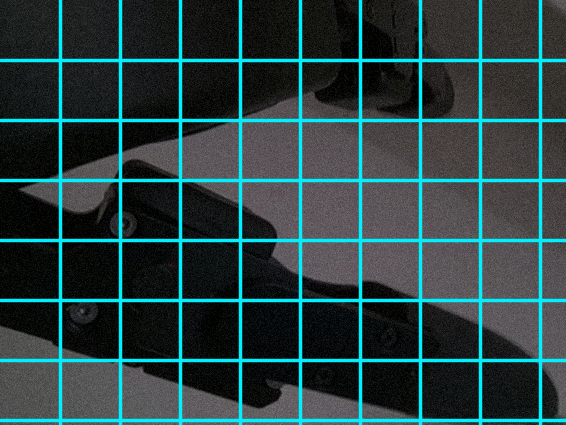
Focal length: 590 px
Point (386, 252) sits 0.45 m from the camera.
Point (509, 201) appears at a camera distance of 0.63 m.
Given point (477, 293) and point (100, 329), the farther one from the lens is point (477, 293).
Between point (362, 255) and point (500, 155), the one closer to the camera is point (362, 255).
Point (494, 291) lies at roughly 0.51 m from the camera.
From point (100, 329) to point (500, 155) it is 0.57 m.
